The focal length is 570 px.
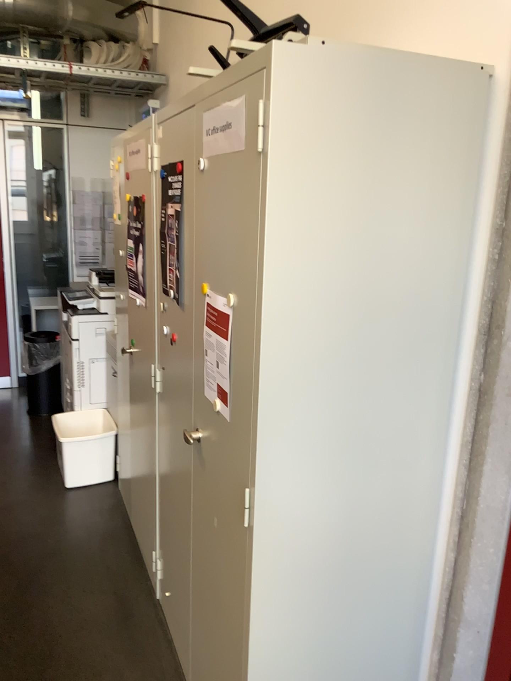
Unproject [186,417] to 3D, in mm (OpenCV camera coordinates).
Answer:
(-209, 260, 1738)

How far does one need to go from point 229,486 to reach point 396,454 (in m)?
0.41

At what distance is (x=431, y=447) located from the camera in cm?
137

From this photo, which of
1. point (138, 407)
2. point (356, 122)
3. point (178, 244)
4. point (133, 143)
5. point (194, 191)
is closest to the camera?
point (356, 122)

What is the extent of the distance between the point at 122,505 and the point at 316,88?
247 centimetres

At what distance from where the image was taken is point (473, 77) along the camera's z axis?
1194 millimetres

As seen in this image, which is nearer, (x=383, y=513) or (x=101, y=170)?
(x=383, y=513)

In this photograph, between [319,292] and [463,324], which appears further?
[463,324]

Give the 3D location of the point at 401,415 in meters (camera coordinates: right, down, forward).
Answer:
(0.34, 0.19, 1.32)

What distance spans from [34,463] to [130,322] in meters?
1.53

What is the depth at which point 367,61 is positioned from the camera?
1095 millimetres

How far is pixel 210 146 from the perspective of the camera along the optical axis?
1.38 meters

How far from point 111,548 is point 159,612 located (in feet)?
1.67

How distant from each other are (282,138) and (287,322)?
0.36 metres

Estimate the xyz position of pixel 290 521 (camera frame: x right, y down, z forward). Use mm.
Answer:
(80, 423, 1270)

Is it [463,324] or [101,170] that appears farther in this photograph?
[101,170]

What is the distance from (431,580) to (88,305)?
279cm

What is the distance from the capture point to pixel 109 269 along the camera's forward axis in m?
4.84

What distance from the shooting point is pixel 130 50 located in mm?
3736

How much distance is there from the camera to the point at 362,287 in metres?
1.20

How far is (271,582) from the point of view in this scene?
4.24ft

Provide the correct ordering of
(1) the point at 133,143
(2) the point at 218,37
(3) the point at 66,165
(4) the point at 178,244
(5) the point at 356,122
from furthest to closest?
(3) the point at 66,165, (2) the point at 218,37, (1) the point at 133,143, (4) the point at 178,244, (5) the point at 356,122

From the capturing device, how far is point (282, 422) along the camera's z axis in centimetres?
121
